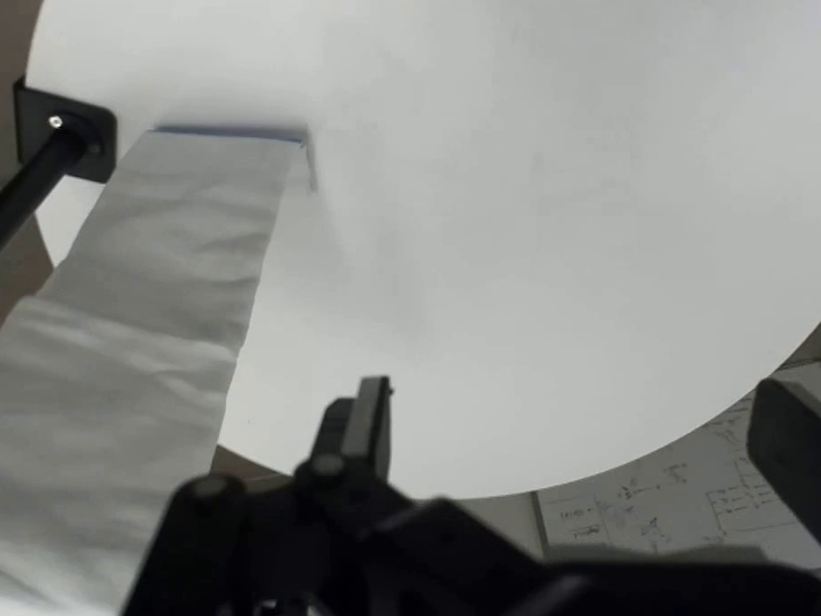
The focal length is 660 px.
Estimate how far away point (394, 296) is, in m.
0.76
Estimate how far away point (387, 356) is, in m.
0.82
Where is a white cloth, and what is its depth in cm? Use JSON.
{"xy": [12, 524], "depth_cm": 33.7}
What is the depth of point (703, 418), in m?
0.92
